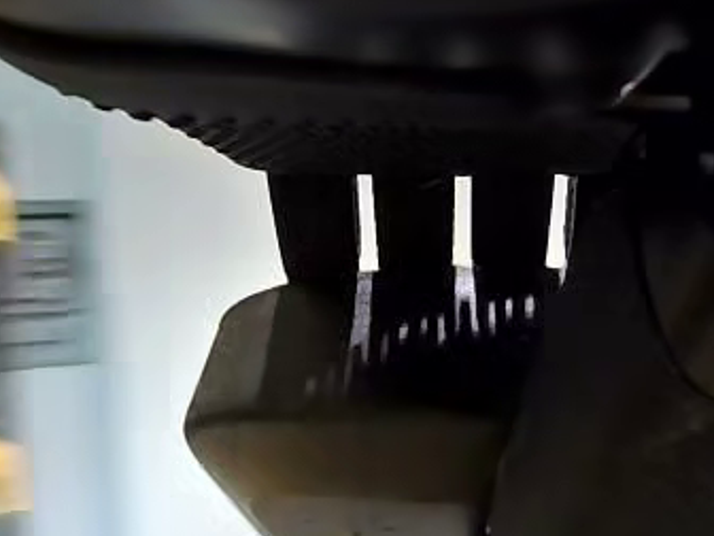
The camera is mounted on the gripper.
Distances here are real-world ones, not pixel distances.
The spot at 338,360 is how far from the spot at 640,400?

About 6 centimetres

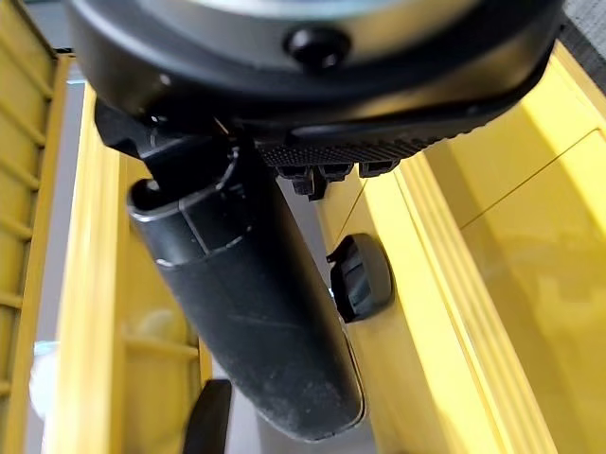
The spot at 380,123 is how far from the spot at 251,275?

About 4 centimetres

